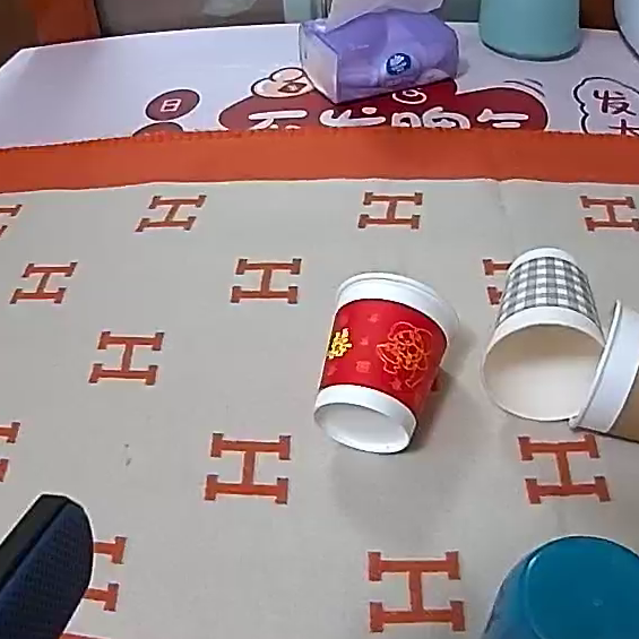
If someone said the red paper cup located at (388, 338) is to the right of the blue plastic cup located at (577, 635) in this photo, would they be right?
=> no
Were the blue plastic cup located at (577, 635) and the red paper cup located at (388, 338) swapped, would the camera then see the blue plastic cup located at (577, 635) to the right or left of the red paper cup located at (388, 338)?
=> left
If y grows downward from the top of the photo, does the blue plastic cup located at (577, 635) have a smaller y than the red paper cup located at (388, 338)?
=> no
To touch the red paper cup located at (388, 338), would the camera have to travel farther than the blue plastic cup located at (577, 635) is from it?
=> yes
